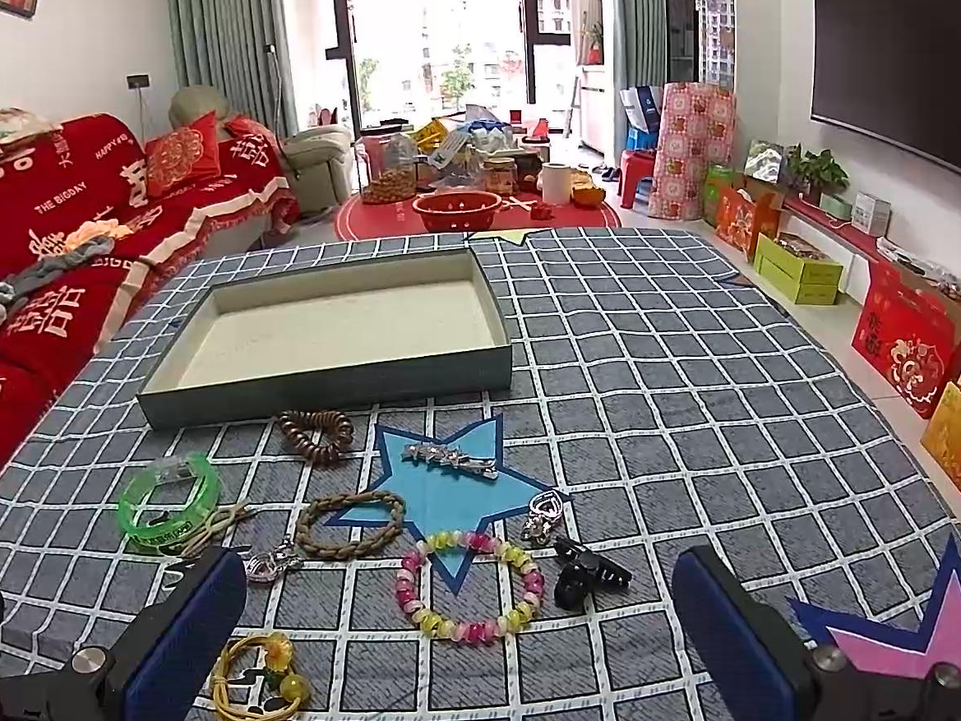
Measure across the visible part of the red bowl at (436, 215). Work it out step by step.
Actual span ≈ 15.5 cm
Edges: (416, 210), (496, 210)
Span in the image = 496 - 416 = 80 px
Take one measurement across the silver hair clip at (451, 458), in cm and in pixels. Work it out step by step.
Actual span ≈ 6.0 cm
Edges: (404, 448), (496, 469)
Span in the image = √((496 - 404)² + (469 - 448)²) = 94 px
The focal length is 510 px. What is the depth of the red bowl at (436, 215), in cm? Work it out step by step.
Depth = focal length × actual span / span in the image = 510 × 15.5 / 80 = 98.8 cm
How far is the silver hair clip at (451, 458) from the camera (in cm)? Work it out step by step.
Depth = focal length × actual span / span in the image = 510 × 6.0 / 94 = 32.6 cm
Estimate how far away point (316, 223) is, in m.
2.664
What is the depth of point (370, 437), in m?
0.336
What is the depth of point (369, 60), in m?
3.872
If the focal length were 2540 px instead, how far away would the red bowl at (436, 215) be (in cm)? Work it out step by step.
Depth = focal length × actual span / span in the image = 2540 × 15.5 / 80 = 492.1 cm
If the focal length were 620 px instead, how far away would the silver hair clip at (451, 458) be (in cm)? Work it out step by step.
Depth = focal length × actual span / span in the image = 620 × 6.0 / 94 = 39.6 cm
